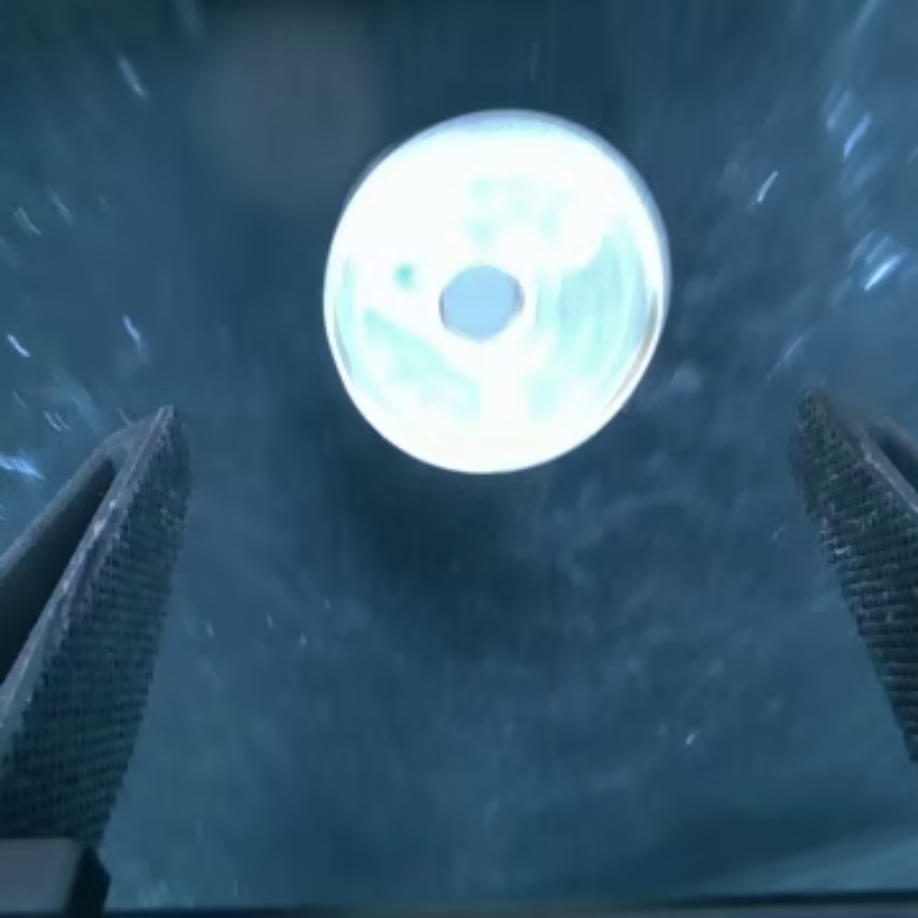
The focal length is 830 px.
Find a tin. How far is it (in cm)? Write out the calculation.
Location: (495, 289)
Edge pixels: (497, 113), (497, 470)
Size in the image = 470 - 113 = 357 px
True size ~ 6.8 cm
Distance from the camera = focal length * true size / size in the image = 830 * 6.8 / 357 = 15.8 cm
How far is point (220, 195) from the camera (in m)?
0.175
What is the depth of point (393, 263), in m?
0.152
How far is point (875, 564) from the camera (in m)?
0.099
